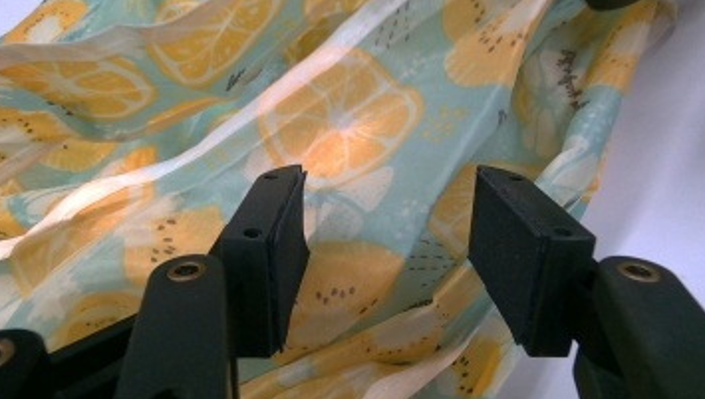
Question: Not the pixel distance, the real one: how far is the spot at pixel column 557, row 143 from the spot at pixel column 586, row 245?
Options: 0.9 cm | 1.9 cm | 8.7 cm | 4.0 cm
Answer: 8.7 cm

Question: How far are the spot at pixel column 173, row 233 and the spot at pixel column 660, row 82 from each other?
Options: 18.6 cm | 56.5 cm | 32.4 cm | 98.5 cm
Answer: 18.6 cm

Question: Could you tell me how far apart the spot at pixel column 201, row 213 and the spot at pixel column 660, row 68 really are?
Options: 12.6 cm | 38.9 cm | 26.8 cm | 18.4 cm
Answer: 18.4 cm

